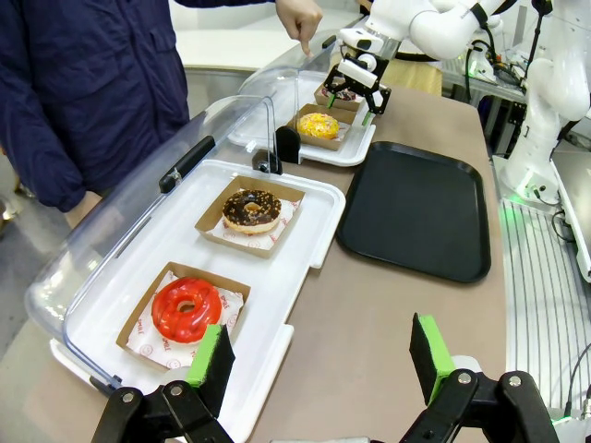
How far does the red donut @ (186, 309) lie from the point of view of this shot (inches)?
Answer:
16.0 in
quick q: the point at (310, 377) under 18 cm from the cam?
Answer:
no
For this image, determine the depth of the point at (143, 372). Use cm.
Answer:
36.3 cm
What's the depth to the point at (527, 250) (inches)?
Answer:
26.8 in
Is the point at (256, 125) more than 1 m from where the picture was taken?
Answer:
no
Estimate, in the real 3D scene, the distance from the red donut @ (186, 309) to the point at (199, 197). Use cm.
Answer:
25.0 cm
